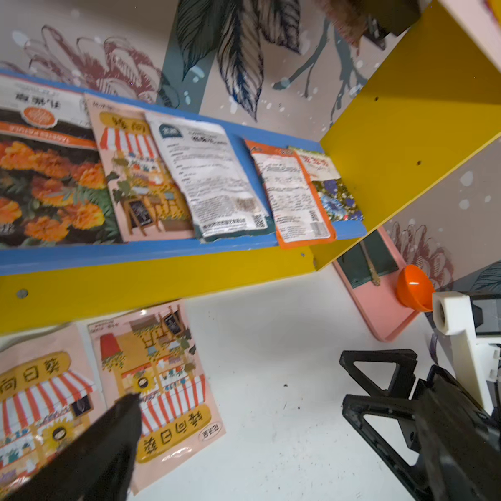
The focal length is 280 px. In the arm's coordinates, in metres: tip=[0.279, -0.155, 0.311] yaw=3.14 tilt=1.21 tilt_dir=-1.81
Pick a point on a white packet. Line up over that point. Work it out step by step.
White packet: pixel (227, 209)
Spot straight below the gripper: (127, 459)
Offset right in the picture ~ 0.014 m
Offset up in the picture ~ 0.206 m
Picture right, in the arm's axes = (cos(yaw), sin(yaw)) = (cos(3.14), sin(3.14)) = (-1.000, 0.002)
Picture up, in the arm's axes = (-sin(yaw), cos(yaw)) = (-0.002, -1.000)
Move = offset right * picture right + offset up * picture up = 0.014 * (-1.000, 0.002) + 0.206 * (-0.002, -1.000) = (-0.014, -0.206) m
Goal = tip + move = (0.279, -0.155) + (-0.014, -0.206) = (0.265, -0.361) m
Distance to move = sqrt((-0.014)**2 + (-0.206)**2) = 0.206 m
Lined up already (within 0.02 m)? 0.206 >= 0.02, so no
